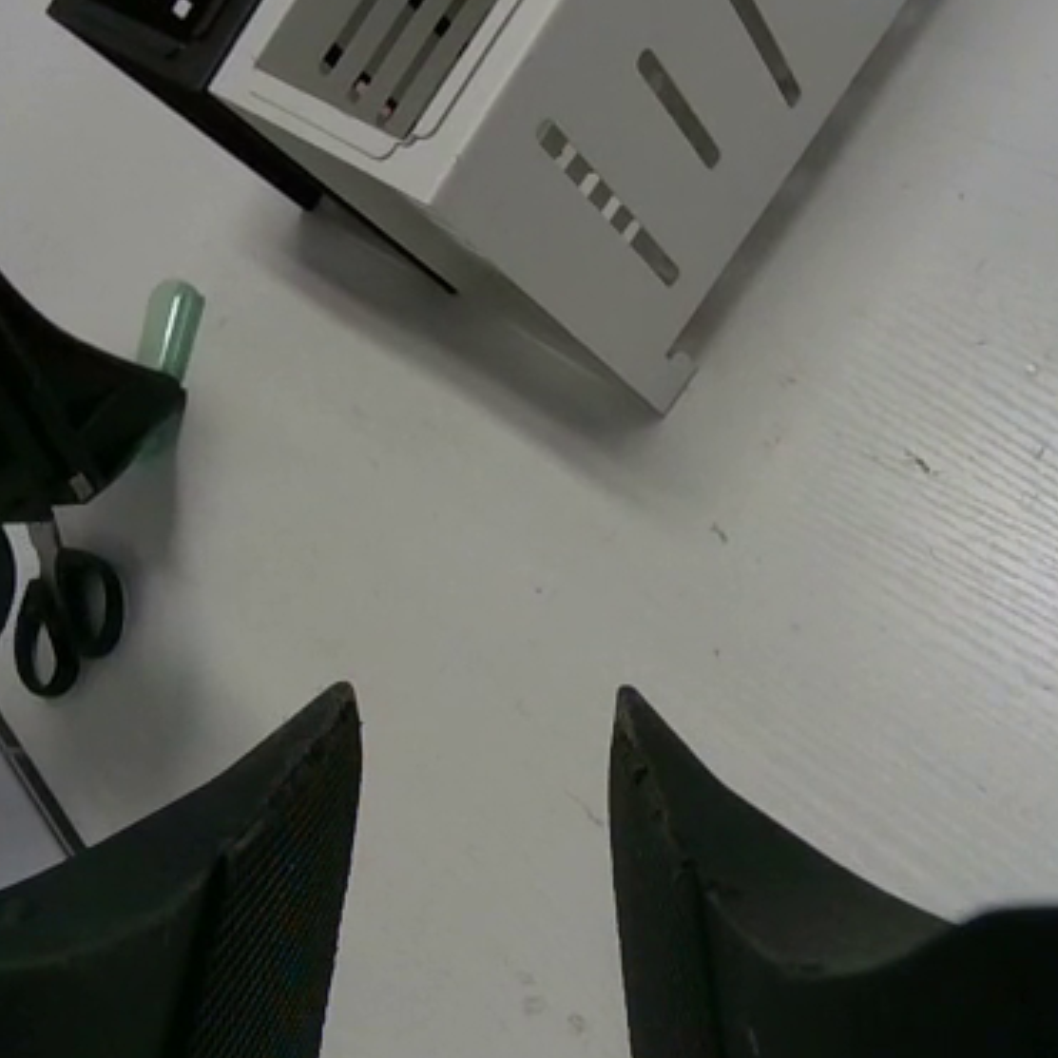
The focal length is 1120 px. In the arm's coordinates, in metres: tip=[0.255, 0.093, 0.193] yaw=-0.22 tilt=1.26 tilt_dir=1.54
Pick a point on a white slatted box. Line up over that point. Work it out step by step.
White slatted box: pixel (566, 86)
Spot straight below the gripper: (852, 837)
Offset right in the image: about -0.023 m
Offset up in the image: about 0.165 m
Image right, in the arm's axes = (cos(yaw), sin(yaw)) = (cos(-0.22), sin(-0.22)) = (0.976, -0.218)
Image up, in the arm's axes = (-sin(yaw), cos(yaw)) = (0.218, 0.976)
Move = offset right * image right + offset up * image up = -0.023 * (0.976, -0.218) + 0.165 * (0.218, 0.976) = (0.014, 0.166) m
New position = tip + move = (0.255, 0.093) + (0.014, 0.166) = (0.269, 0.259) m
Length of the move = sqrt(0.014^2 + 0.166^2) = 0.167 m
Lined up already (within 0.02 m)? 0.167 >= 0.02, so no
